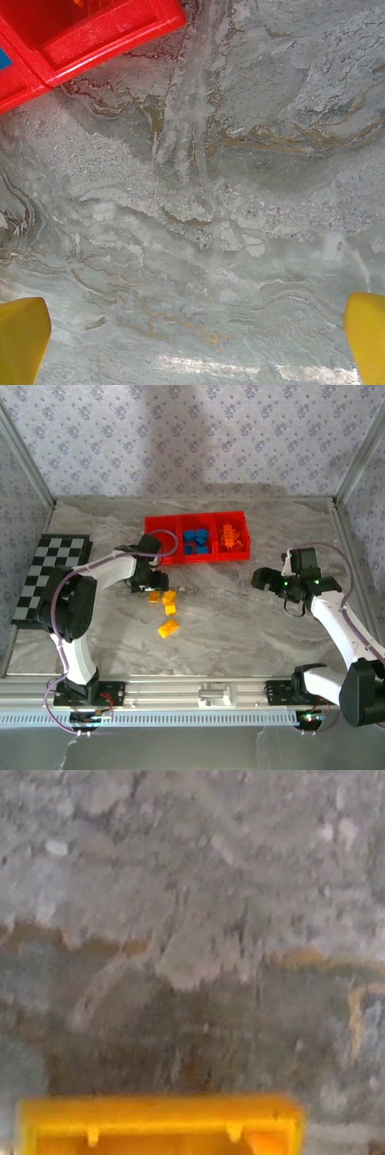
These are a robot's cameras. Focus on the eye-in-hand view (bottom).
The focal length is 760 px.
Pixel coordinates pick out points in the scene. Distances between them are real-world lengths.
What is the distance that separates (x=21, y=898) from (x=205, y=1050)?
0.034m

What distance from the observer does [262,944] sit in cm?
10.6

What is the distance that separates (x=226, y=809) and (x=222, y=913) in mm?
14

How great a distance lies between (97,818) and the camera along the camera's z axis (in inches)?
3.74

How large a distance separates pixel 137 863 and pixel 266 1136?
0.122 feet

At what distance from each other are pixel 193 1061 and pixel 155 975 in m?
0.014

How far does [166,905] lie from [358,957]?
29 mm

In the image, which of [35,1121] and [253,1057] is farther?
[253,1057]

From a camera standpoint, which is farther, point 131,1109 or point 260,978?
point 260,978

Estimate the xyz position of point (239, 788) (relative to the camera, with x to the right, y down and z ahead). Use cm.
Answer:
(0.6, -2.2, 9.9)

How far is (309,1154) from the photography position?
119 mm

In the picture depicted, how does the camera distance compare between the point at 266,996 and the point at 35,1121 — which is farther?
the point at 266,996

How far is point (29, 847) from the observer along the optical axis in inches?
3.69

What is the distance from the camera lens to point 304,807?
0.102 metres

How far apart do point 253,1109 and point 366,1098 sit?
0.036m

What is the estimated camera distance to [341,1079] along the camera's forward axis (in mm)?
116

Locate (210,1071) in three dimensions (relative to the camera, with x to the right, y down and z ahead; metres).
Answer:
(0.002, 0.015, 0.110)

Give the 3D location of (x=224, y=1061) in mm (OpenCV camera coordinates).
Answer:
(4, 14, 110)

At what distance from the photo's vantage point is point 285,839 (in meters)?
0.103

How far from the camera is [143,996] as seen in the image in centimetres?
10.4

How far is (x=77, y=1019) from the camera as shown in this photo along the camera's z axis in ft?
0.336
